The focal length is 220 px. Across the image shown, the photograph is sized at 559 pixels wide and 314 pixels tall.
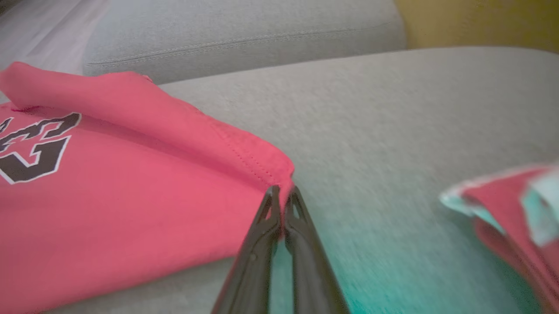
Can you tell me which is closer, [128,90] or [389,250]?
[389,250]

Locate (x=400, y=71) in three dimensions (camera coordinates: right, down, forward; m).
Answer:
(0.102, -0.087, 0.179)

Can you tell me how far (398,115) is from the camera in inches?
5.88

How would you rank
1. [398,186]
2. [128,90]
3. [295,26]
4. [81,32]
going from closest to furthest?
[398,186] < [128,90] < [295,26] < [81,32]

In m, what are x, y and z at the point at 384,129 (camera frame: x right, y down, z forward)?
(0.070, -0.030, 0.143)

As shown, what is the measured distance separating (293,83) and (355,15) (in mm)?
235

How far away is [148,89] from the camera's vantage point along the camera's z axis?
15.5 centimetres

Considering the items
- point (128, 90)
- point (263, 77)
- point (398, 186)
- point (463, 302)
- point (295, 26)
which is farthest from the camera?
point (295, 26)

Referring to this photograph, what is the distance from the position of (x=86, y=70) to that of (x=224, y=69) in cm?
22.0

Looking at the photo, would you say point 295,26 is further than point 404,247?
Yes

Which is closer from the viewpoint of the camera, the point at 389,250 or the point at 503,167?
the point at 389,250

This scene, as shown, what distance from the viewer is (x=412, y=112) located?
150 millimetres

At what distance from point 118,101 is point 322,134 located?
0.144 metres

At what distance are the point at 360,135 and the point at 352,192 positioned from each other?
0.044m

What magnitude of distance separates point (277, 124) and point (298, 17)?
9.99 inches

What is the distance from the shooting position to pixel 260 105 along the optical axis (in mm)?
166

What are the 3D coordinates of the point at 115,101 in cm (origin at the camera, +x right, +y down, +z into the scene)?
(-11.6, -5.1, 14.8)

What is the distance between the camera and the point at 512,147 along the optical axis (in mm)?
130

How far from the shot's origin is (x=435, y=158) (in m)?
0.128

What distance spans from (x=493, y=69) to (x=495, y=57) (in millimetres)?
28

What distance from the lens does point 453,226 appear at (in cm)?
10.6

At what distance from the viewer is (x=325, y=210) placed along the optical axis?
0.370 feet

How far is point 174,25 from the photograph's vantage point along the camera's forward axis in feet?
1.059
